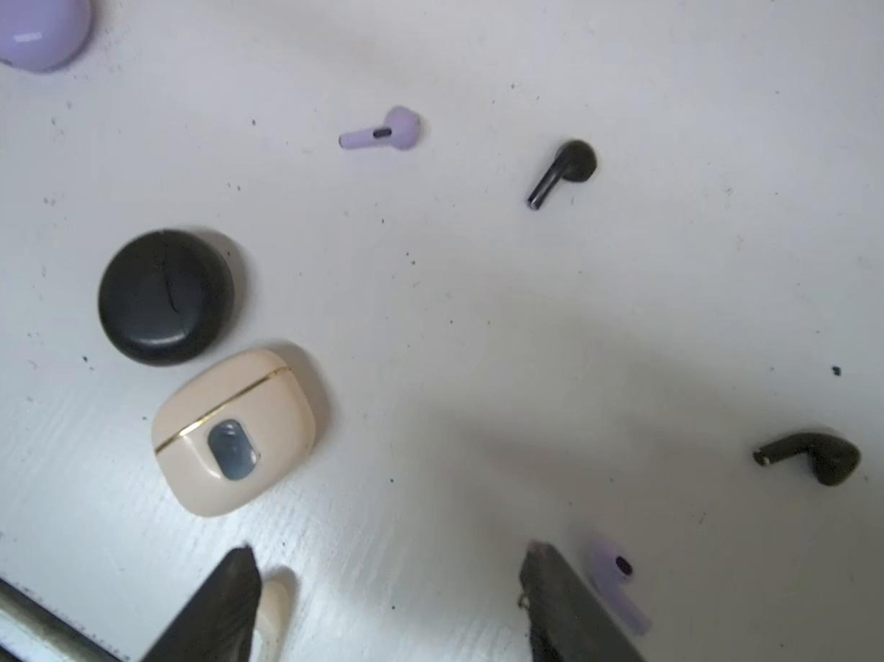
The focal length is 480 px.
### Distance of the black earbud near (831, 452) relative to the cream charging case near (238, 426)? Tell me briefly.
About 21.1 cm apart.

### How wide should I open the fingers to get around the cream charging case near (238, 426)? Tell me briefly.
5.4 cm or so.

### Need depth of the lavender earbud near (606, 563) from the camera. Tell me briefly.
Around 17.1 cm.

